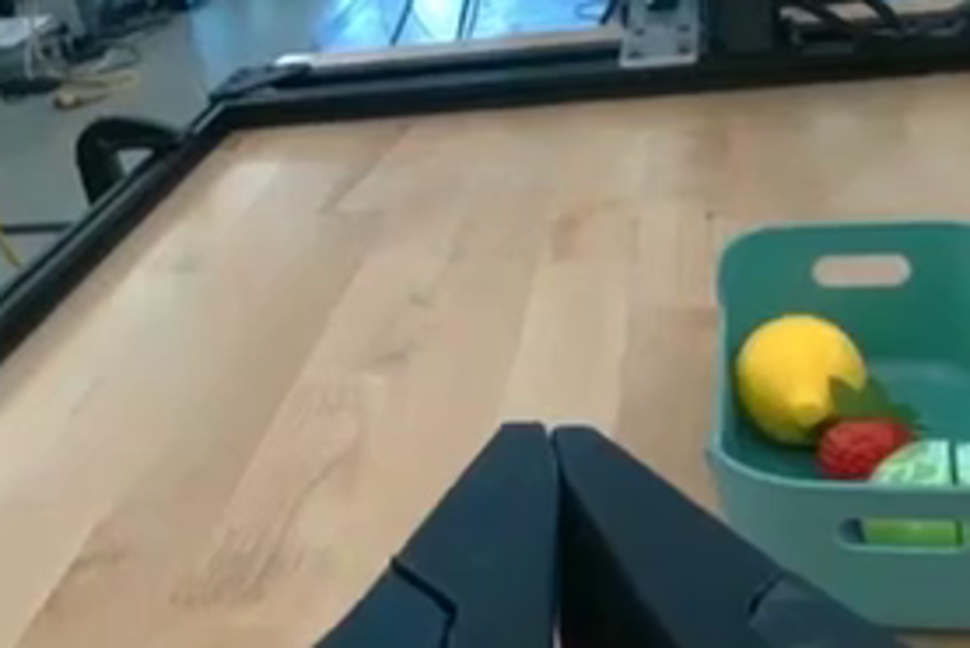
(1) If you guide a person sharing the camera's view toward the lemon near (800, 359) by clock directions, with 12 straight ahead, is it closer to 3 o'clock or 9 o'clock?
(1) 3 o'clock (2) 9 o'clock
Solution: 1
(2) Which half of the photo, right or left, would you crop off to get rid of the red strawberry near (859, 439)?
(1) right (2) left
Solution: 1
